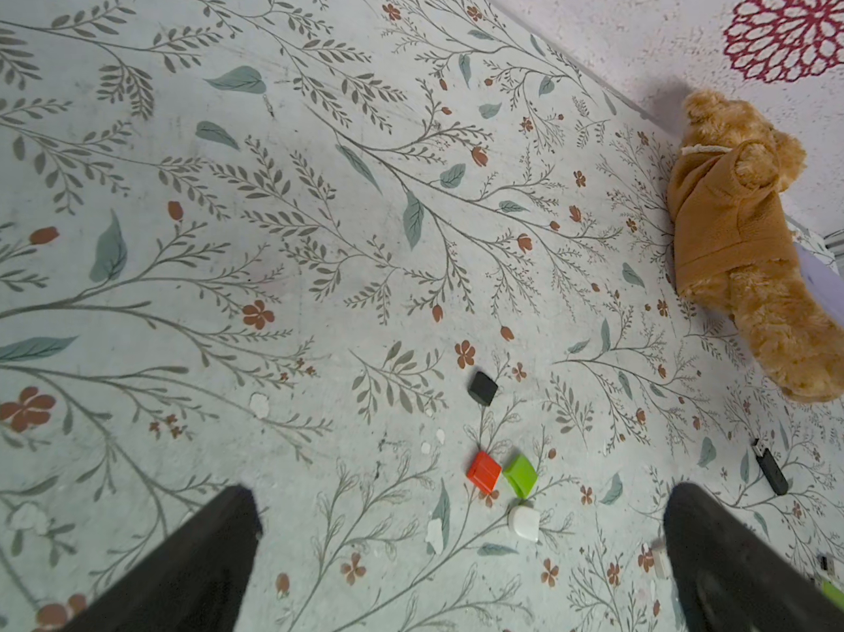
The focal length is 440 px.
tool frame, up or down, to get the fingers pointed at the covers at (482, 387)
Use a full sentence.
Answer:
To aim directly at the covers at (482, 387), the end effector must shift, in its own frame, down.
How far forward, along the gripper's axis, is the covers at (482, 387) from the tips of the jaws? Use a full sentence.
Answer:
Along the tool axis, the covers at (482, 387) sits beyond the tool tip by 6.2 inches.
